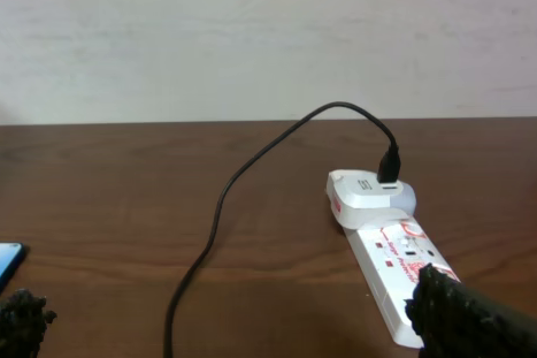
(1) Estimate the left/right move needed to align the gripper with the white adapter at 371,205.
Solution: right by 135 mm
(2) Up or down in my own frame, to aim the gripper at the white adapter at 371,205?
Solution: down
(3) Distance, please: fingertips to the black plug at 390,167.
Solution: approx. 286 mm
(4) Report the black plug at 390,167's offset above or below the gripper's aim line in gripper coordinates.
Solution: down by 56 mm
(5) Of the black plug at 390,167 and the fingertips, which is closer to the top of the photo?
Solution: the black plug at 390,167
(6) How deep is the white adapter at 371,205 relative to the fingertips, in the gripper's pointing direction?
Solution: approx. 213 mm
